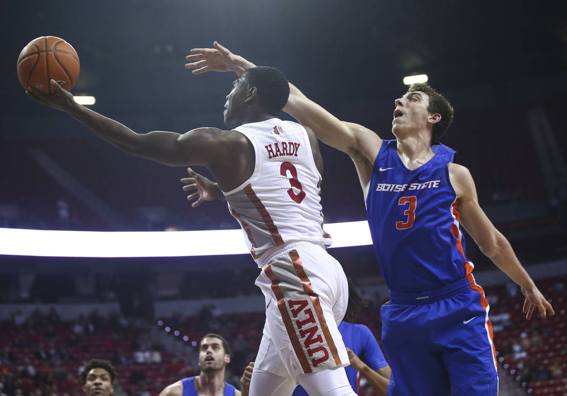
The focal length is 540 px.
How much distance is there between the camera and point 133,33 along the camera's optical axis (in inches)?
604

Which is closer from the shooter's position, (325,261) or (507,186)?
(325,261)

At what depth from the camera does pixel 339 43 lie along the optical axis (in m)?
16.1

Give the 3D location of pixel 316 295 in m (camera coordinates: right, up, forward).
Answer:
(0.15, -0.44, 2.43)

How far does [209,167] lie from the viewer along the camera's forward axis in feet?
8.31

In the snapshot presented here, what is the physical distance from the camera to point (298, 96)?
3.13 meters

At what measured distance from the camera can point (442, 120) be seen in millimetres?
3184

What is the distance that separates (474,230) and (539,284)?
18.4 m

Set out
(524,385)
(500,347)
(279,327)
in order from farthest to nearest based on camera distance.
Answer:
(500,347)
(524,385)
(279,327)

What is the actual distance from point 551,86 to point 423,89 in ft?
63.4

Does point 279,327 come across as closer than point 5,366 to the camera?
Yes

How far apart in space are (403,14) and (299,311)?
46.4 feet

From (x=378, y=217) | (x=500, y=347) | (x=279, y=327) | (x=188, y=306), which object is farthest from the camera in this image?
(x=188, y=306)

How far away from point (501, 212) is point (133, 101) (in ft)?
45.5

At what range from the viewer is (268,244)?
257 cm

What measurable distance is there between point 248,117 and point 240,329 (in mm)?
16565

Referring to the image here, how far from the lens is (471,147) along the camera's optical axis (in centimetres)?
2062

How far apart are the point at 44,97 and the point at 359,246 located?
17.5 metres

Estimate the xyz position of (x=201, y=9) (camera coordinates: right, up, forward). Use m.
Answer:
(-2.18, 4.99, 14.28)

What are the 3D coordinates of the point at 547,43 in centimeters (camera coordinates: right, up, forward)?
(879, 516, 1802)

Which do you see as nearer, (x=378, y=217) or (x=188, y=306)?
(x=378, y=217)

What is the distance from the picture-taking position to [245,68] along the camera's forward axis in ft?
10.8

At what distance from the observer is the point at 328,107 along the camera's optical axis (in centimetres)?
1886
